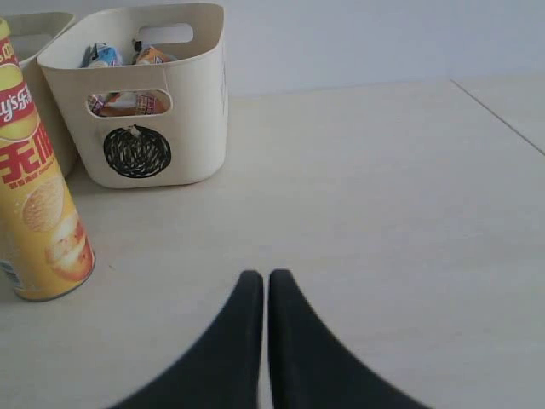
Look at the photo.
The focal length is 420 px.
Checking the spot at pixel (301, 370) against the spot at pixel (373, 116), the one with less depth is the spot at pixel (301, 370).
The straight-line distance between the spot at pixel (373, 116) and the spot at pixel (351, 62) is 11.7 centimeters.
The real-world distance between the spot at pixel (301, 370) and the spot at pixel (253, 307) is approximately 2.5 centimeters.
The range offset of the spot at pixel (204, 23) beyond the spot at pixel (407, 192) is 13.7 centimeters.
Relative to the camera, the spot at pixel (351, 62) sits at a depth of 65.7 centimeters.
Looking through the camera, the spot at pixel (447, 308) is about 32.0 centimeters away.
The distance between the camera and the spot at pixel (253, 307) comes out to 9.3 centimeters.
